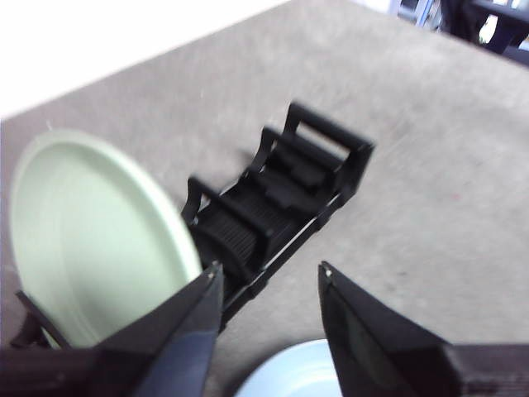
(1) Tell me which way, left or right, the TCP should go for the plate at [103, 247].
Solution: Left
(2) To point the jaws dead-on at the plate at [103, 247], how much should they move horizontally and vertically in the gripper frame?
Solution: Left: 12.3 centimetres / down: 5.9 centimetres
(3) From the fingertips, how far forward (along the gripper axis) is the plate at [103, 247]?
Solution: Roughly 13.2 centimetres
